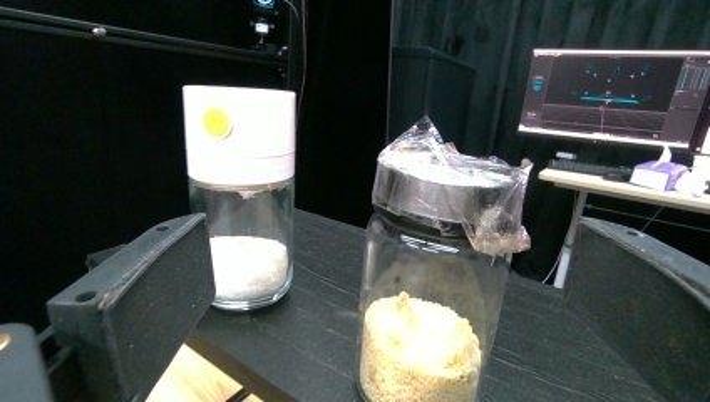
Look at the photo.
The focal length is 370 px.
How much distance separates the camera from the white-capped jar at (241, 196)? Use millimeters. 191 mm
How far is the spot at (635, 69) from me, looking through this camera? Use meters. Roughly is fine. 1.38 m
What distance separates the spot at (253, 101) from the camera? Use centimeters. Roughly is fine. 18 cm
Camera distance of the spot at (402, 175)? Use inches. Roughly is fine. 5 in
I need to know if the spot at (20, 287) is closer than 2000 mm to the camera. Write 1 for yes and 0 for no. 1
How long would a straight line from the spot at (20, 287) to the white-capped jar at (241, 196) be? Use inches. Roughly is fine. 45 in
